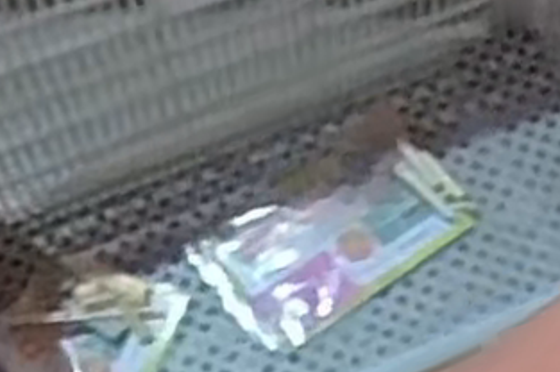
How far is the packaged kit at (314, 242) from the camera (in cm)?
122.9
